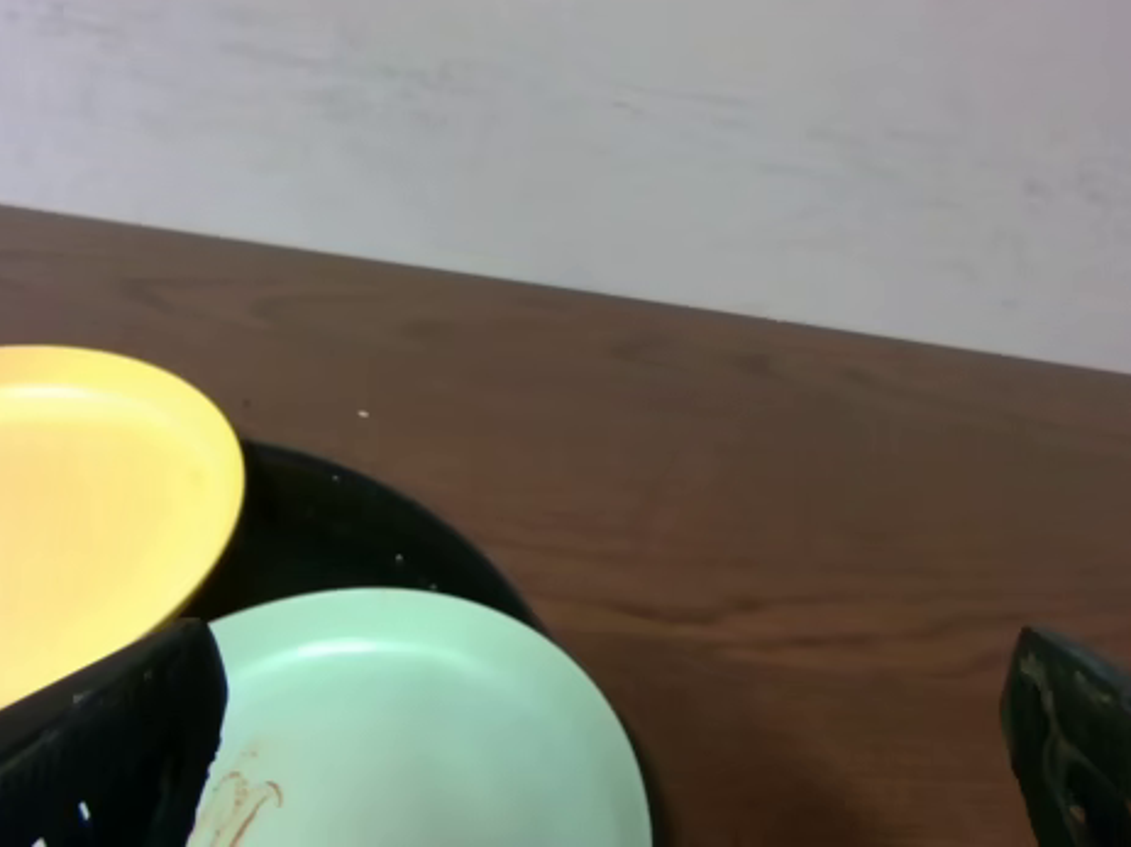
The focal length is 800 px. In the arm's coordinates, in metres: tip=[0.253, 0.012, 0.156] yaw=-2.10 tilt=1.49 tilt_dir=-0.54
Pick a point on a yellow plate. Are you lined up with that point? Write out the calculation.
Yellow plate: at (37, 460)
Spot straight below the gripper: below the image
Offset right in the image ≈ -0.226 m
Offset up in the image ≈ 0.207 m
Image right, in the arm's axes = (cos(yaw), sin(yaw)) = (cos(-2.10), sin(-2.10)) = (-0.505, -0.863)
Image up, in the arm's axes = (-sin(yaw), cos(yaw)) = (0.863, -0.505)
Move = offset right × image right + offset up × image up = -0.226 × (-0.505, -0.863) + 0.207 × (0.863, -0.505) = (0.293, 0.091) m
Target = tip + move = (0.253, 0.012) + (0.293, 0.091) = (0.546, 0.103) m
Length of the move = √(0.293² + 0.091²) = 0.307 m
Lined up (within 0.02 m)? 0.307 ≥ 0.02, so no
